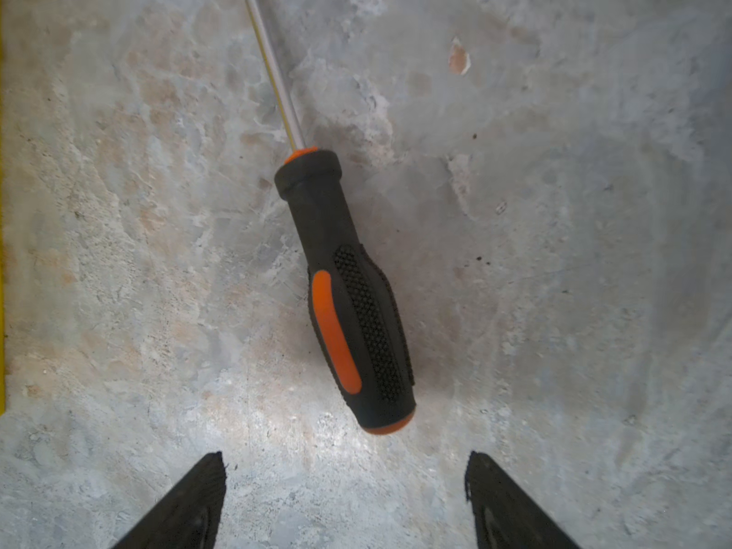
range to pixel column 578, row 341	126 mm
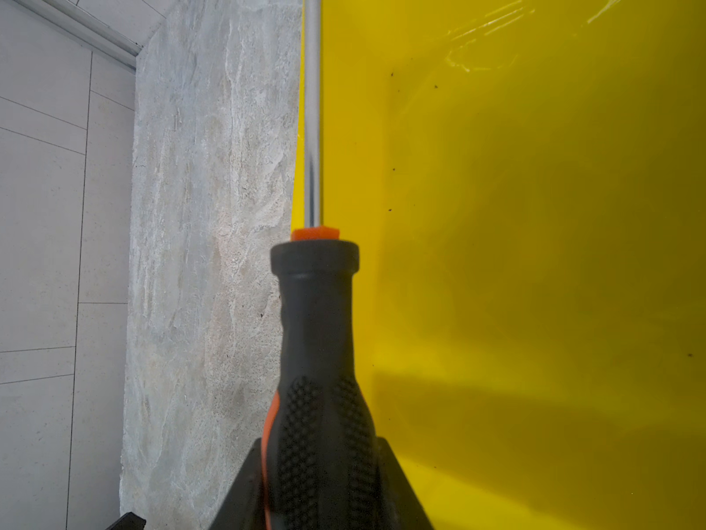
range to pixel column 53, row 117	421 mm
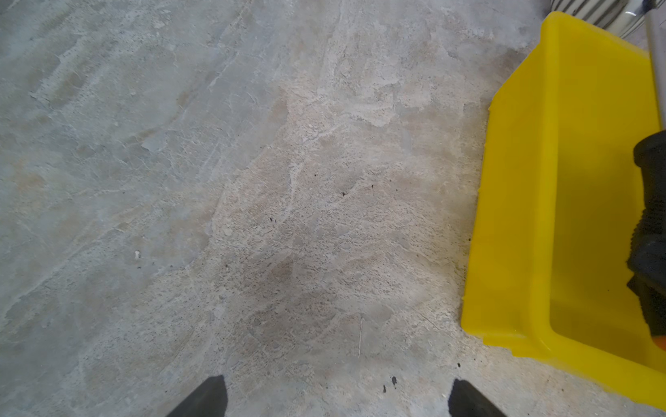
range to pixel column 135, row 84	220 mm
